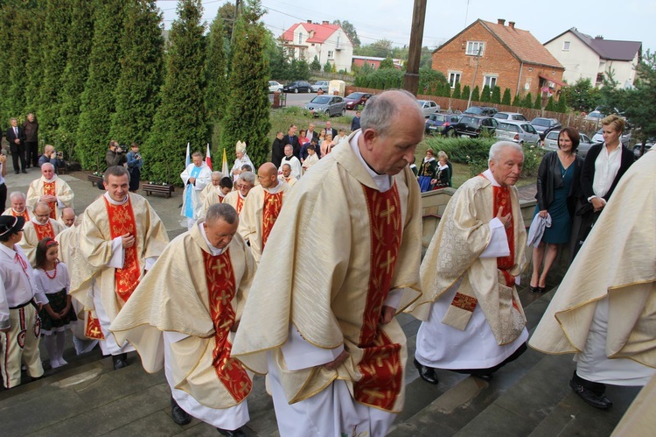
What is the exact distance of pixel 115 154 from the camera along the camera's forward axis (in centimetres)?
1267

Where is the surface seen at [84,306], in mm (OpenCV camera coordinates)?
(-2690, 975, 5727)

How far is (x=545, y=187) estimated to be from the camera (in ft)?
20.8

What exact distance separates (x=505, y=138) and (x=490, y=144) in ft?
14.6

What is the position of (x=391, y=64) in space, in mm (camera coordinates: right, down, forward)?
(7963, -19331, 65125)

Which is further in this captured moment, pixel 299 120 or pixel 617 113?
pixel 299 120

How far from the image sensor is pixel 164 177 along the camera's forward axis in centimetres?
1523

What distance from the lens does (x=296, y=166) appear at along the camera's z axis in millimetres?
13047

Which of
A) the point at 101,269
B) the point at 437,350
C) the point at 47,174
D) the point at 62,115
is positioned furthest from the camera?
the point at 62,115

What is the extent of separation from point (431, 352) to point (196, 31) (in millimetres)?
12861

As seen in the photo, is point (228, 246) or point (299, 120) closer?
point (228, 246)

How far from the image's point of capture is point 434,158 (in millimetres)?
12445

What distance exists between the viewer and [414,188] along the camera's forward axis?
9.09ft

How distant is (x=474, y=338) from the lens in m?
4.29

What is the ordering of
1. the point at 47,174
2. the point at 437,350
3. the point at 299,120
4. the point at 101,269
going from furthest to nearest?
the point at 299,120, the point at 47,174, the point at 101,269, the point at 437,350

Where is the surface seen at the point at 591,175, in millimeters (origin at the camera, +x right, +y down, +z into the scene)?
(3013, -490, 5926)

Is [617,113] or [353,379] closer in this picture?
[353,379]

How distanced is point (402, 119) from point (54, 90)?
19102mm

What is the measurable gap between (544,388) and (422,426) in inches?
45.9

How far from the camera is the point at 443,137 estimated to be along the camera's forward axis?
69.1ft

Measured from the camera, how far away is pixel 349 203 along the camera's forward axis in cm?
233

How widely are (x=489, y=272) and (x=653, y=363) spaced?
1.23 metres

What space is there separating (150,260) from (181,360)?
187 cm
